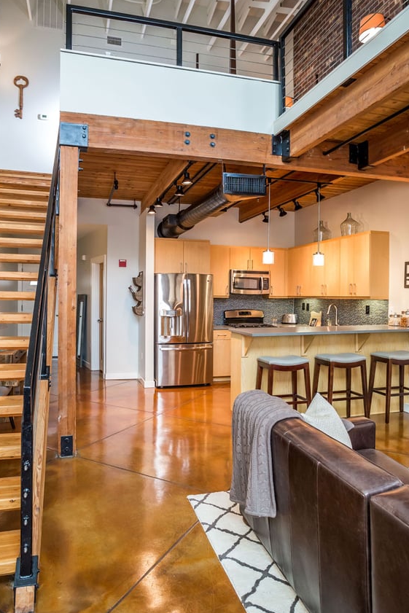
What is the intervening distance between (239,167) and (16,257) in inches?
109

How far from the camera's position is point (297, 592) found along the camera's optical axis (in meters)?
1.95

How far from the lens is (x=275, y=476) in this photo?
2027 millimetres

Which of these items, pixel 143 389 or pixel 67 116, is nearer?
pixel 67 116

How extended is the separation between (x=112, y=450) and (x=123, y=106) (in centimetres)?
315

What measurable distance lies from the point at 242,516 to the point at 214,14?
778 cm

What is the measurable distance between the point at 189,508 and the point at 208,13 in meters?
7.72

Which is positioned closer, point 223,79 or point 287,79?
point 223,79

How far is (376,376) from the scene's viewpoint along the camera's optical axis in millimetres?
5210

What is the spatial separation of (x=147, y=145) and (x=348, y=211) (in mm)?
3915

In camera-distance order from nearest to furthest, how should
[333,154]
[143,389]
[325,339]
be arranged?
[333,154]
[325,339]
[143,389]

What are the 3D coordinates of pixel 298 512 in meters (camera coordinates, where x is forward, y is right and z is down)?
(1.82, 0.41, 0.90)

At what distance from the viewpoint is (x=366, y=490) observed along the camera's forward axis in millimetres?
1390

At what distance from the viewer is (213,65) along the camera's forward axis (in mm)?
6941

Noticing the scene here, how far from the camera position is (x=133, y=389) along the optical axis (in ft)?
20.8

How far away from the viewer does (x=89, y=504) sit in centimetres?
283

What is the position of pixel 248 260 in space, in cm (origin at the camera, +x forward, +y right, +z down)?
(740, 78, -83)

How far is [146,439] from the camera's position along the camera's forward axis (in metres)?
4.11

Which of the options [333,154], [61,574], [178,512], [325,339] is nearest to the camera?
[61,574]

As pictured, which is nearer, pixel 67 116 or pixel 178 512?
pixel 178 512

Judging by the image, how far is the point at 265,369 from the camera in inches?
190

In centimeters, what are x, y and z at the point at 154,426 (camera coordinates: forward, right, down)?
(457, -55, 132)

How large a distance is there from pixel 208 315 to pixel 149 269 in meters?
1.21
